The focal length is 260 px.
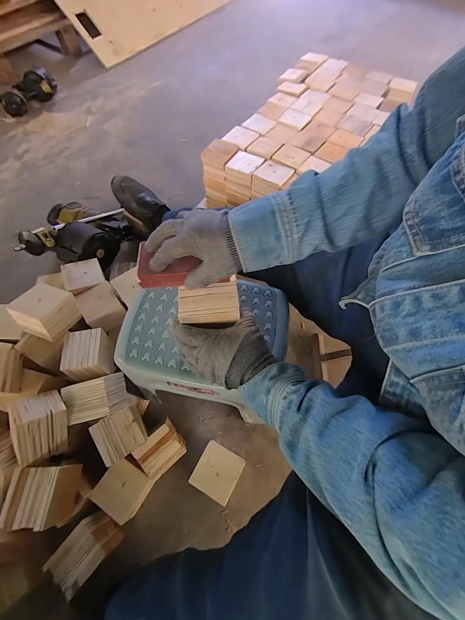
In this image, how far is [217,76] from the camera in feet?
5.263

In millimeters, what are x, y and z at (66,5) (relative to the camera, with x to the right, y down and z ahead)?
(-972, -1776, 1502)

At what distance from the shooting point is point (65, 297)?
598 millimetres

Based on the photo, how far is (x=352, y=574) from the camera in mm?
219

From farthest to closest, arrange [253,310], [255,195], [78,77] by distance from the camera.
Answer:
[78,77] > [255,195] > [253,310]

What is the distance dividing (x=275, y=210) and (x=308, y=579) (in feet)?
1.194

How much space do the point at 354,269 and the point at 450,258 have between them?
201mm

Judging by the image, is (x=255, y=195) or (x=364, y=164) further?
(x=255, y=195)

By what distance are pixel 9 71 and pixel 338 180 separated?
2.300m

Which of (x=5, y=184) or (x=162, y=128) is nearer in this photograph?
(x=5, y=184)

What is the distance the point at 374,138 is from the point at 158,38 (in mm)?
2326

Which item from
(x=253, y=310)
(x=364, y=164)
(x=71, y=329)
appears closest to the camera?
(x=364, y=164)

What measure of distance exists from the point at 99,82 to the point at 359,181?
6.361ft

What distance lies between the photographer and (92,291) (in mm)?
687

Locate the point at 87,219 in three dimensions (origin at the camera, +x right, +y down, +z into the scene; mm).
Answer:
(-469, -291, 832)

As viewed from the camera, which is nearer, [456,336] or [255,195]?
[456,336]

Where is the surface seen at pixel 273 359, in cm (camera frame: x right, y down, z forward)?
(5.6, 6.8, 35.4)

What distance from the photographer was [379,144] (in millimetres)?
291

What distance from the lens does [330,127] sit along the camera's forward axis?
87.5 cm

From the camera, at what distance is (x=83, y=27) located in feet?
5.136

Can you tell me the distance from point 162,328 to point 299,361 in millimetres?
428

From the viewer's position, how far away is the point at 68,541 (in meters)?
0.524

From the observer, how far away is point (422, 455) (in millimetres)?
214
